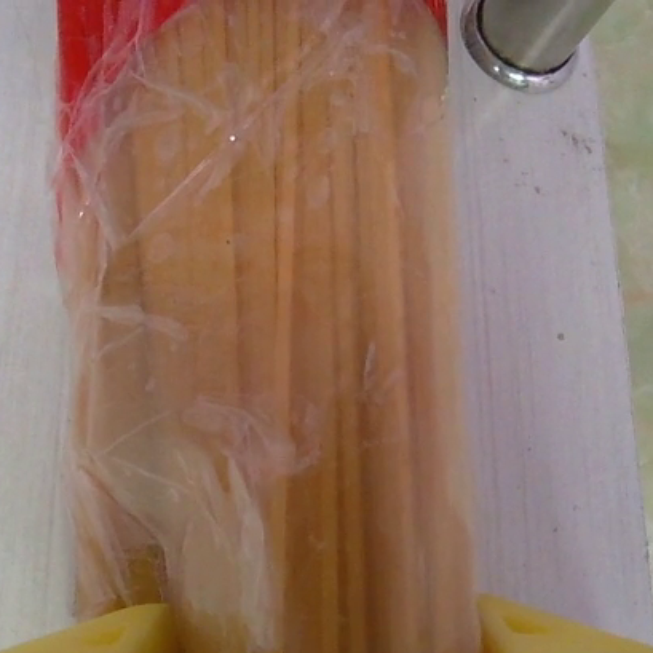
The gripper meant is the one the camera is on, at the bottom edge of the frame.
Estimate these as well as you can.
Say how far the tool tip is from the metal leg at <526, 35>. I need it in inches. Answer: Around 5.5 in, I'd say.
